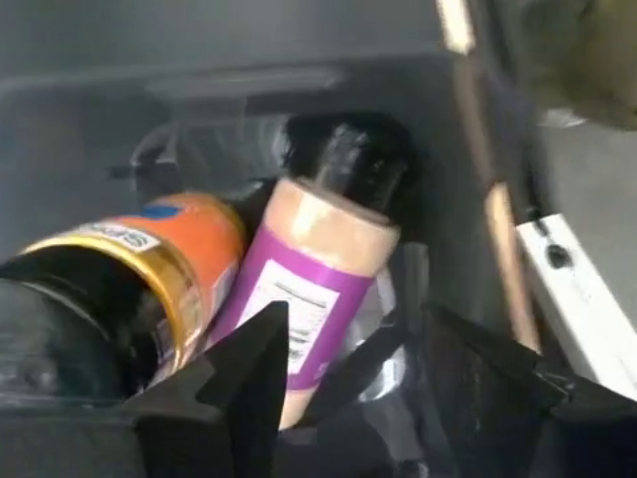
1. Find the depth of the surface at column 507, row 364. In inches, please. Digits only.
2.8
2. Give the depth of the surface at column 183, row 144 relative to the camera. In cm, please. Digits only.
17.5
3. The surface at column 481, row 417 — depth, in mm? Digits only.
74
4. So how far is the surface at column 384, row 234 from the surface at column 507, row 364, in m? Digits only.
0.087
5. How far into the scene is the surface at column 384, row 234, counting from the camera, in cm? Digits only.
15.4
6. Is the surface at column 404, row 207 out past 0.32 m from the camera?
no
